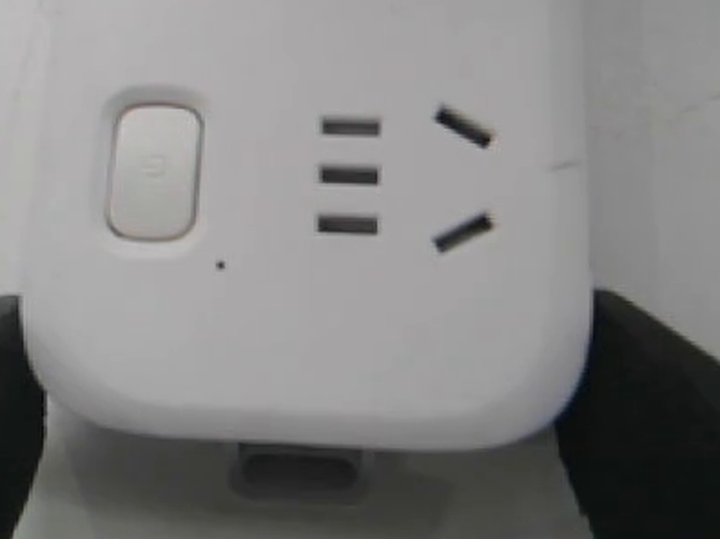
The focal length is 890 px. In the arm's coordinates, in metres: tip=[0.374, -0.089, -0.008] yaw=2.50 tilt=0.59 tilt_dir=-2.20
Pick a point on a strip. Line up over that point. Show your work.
Strip: at (300, 307)
Spot straight below the gripper: (308, 393)
Error right in the picture ≈ -0.001 m
Error up in the picture ≈ 0.009 m
Picture right, in the arm's axes = (cos(yaw), sin(yaw)) = (cos(2.50), sin(2.50)) = (-0.801, 0.598)
Picture up, in the arm's axes = (-sin(yaw), cos(yaw)) = (-0.598, -0.801)
Move = error right × picture right + error up × picture up = -0.001 × (-0.801, 0.598) + 0.009 × (-0.598, -0.801) = (-0.005, -0.008) m
New position = tip + move = (0.374, -0.089) + (-0.005, -0.008) = (0.369, -0.097) m
Distance to move = √((-0.005)² + (-0.008)²) = 0.009 m
Lined up to begin with (within 0.02 m)? 0.009 < 0.02, so yes
